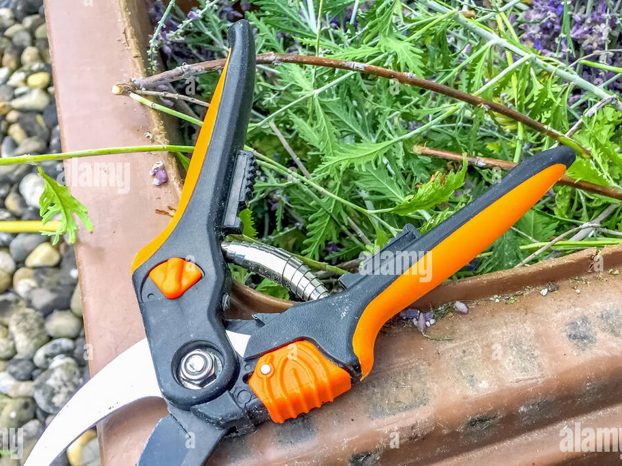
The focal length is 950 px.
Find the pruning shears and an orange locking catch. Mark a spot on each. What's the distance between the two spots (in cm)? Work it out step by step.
Pruning shears: at (266, 343), depth ≈ 30.7 cm
Orange locking catch: at (297, 380), depth ≈ 29.6 cm
Gap in the image plane ≈ 1.5 cm
Depth gap = 30.7 - 29.6 = 1.1 cm
Total distance = √(gap in the image plane² + depth gap²) = √(1.5² + 1.1²) = 1.9 cm
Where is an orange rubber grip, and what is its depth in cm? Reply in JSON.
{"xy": [448, 259], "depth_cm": 31.2}
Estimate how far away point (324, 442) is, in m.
0.306
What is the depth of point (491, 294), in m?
0.332
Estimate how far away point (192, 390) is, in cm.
30.0
